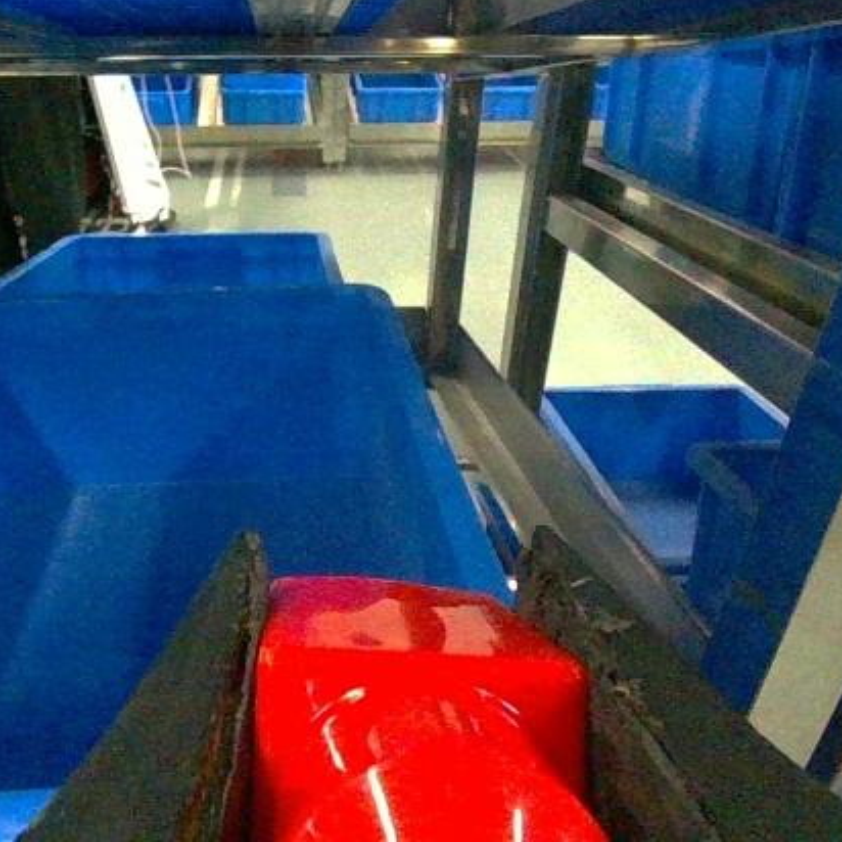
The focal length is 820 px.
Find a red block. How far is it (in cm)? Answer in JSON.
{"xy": [413, 720], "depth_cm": 7.0}
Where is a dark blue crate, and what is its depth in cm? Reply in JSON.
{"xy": [21, 536], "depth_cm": 60.3}
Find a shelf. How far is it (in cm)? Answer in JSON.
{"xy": [552, 229], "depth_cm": 94.5}
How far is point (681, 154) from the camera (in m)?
0.85
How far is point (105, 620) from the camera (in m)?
0.53
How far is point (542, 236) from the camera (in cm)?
98.1
